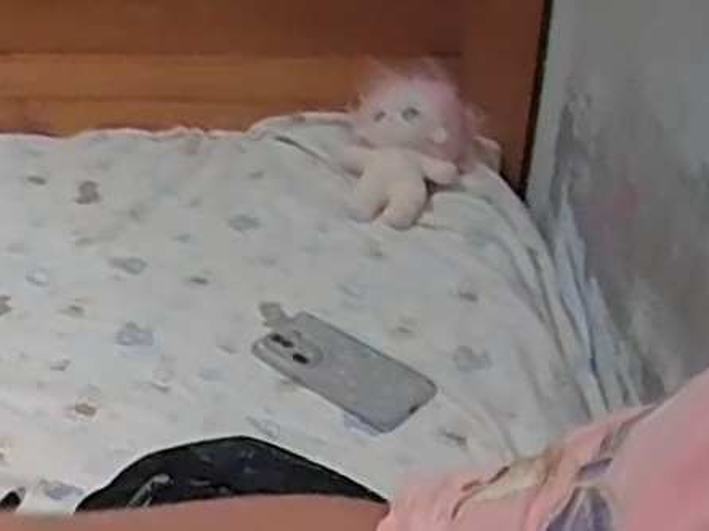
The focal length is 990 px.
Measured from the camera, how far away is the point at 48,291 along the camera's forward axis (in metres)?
1.017

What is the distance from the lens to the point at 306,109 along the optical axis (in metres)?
1.371

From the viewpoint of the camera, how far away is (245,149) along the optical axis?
4.333 ft

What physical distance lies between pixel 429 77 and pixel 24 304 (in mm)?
598

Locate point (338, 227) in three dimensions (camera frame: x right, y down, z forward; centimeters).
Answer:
(-1.9, -4.4, 116.4)

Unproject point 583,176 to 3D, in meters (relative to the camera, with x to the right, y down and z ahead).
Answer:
(0.299, -0.116, 1.309)

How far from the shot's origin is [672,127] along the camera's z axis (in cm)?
104.9

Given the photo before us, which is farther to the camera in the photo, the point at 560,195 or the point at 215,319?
the point at 560,195

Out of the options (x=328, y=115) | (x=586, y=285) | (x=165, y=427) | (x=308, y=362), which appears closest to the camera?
(x=165, y=427)

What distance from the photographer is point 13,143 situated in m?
1.318

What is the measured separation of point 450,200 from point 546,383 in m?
0.353

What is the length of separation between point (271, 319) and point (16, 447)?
0.293 metres

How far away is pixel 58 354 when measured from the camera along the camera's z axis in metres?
0.919

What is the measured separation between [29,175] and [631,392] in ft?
2.526

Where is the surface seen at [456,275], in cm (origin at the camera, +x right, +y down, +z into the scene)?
(11.0, 1.1, 107.4)

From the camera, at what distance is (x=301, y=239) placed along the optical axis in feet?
3.737

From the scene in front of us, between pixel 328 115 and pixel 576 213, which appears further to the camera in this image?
pixel 328 115

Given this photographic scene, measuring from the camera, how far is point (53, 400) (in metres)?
0.869

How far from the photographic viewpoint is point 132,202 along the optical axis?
117.1cm

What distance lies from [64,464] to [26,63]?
71.2cm

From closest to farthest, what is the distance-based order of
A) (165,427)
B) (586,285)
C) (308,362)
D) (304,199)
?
(165,427) → (308,362) → (586,285) → (304,199)

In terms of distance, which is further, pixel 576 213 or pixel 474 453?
pixel 576 213

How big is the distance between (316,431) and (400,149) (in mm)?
474
